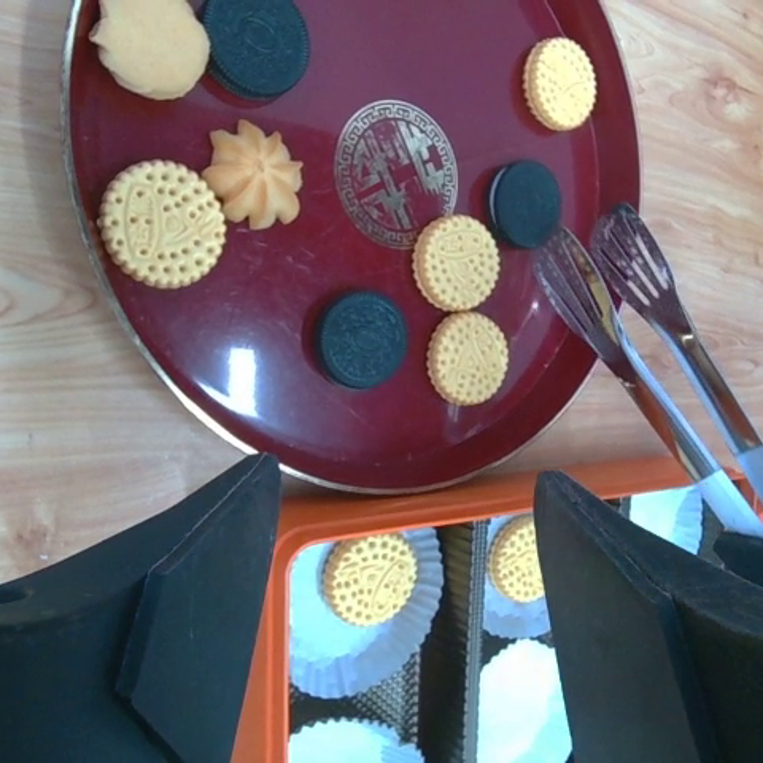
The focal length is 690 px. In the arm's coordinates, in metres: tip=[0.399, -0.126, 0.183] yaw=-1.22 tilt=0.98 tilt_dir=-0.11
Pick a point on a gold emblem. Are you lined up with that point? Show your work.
Gold emblem: at (396, 174)
Spot straight below the gripper: (202, 420)
Gap right in the image ≈ 0.096 m
Gap up in the image ≈ 0.116 m
Image right, in the arm's axes = (cos(yaw), sin(yaw)) = (cos(-1.22), sin(-1.22)) = (0.344, -0.939)
Image up, in the arm's axes = (-sin(yaw), cos(yaw)) = (0.939, 0.344)
Move = gap right × image right + gap up × image up = 0.096 × (0.344, -0.939) + 0.116 × (0.939, 0.344) = (0.142, -0.050) m
Goal = tip + move = (0.399, -0.126) + (0.142, -0.050) = (0.541, -0.176) m
Length of the move = √(0.142² + (-0.050)²) = 0.151 m
Lined up (within 0.02 m)? 0.151 ≥ 0.02, so no
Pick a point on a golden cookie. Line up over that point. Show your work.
Golden cookie: at (162, 221)
Spot straight below the gripper: (202, 420)
Gap right in the image ≈ -0.016 m
Gap up in the image ≈ 0.078 m
Image right, in the arm's axes = (cos(yaw), sin(yaw)) = (cos(-1.22), sin(-1.22)) = (0.344, -0.939)
Image up, in the arm's axes = (-sin(yaw), cos(yaw)) = (0.939, 0.344)
Move = gap right × image right + gap up × image up = -0.016 × (0.344, -0.939) + 0.078 × (0.939, 0.344) = (0.068, 0.042) m
Goal = tip + move = (0.399, -0.126) + (0.068, 0.042) = (0.467, -0.084) m
Length of the move = √(0.068² + 0.042²) = 0.080 m
Already lined up (within 0.02 m)? 0.080 ≥ 0.02, so no
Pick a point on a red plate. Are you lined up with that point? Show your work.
Red plate: at (425, 54)
Spot straight below the gripper: (202, 420)
Gap right in the image ≈ 0.108 m
Gap up in the image ≈ 0.176 m
Image right, in the arm's axes = (cos(yaw), sin(yaw)) = (cos(-1.22), sin(-1.22)) = (0.344, -0.939)
Image up, in the arm's axes = (-sin(yaw), cos(yaw)) = (0.939, 0.344)
Move = gap right × image right + gap up × image up = 0.108 × (0.344, -0.939) + 0.176 × (0.939, 0.344) = (0.202, -0.041) m
Goal = tip + move = (0.399, -0.126) + (0.202, -0.041) = (0.601, -0.167) m
Length of the move = √(0.202² + (-0.041)²) = 0.206 m
Lined up (within 0.02 m)? 0.206 ≥ 0.02, so no
